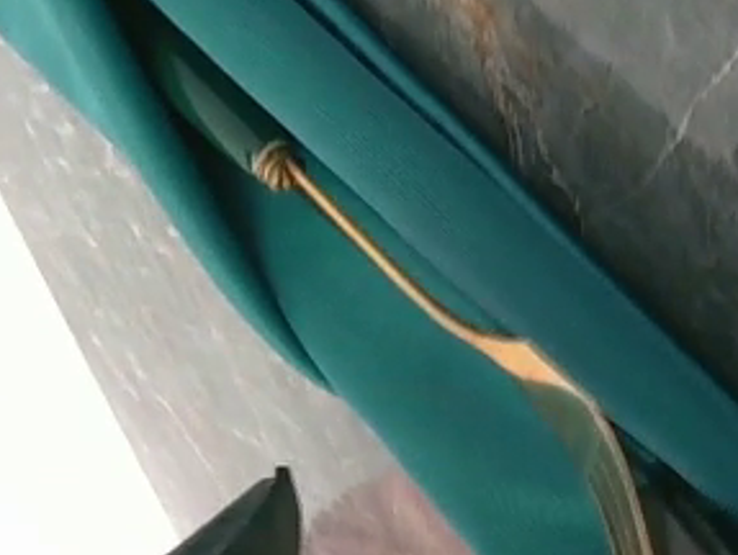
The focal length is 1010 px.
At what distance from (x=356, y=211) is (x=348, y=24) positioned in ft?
0.094

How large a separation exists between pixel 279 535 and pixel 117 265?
0.239 m

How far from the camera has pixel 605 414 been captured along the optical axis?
0.424 ft

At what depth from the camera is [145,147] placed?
7.24 inches

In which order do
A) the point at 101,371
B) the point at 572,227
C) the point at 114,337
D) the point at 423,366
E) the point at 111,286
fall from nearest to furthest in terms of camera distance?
1. the point at 572,227
2. the point at 423,366
3. the point at 111,286
4. the point at 114,337
5. the point at 101,371

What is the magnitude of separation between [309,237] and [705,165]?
8.1 centimetres

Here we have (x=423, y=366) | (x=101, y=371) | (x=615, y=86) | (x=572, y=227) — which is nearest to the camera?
(x=615, y=86)

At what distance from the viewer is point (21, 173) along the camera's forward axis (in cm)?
39.6

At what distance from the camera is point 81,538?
553 millimetres

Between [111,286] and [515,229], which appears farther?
[111,286]

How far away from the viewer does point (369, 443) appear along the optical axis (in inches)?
9.80

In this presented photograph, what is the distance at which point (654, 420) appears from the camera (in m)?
0.124

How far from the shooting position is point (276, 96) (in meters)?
0.149

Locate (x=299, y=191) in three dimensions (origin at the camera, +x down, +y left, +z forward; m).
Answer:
(-0.014, 0.011, 0.170)

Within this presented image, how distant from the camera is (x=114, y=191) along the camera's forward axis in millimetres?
310

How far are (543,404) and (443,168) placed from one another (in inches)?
1.52

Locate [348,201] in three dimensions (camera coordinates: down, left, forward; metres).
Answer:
(-0.012, 0.003, 0.161)

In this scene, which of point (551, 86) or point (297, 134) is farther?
point (297, 134)

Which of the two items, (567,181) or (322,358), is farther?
(322,358)

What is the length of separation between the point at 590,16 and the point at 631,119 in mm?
13

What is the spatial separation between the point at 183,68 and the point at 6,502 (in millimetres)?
407

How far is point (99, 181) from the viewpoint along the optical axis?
1.044ft

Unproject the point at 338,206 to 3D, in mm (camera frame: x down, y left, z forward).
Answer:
(-11, 5, 163)
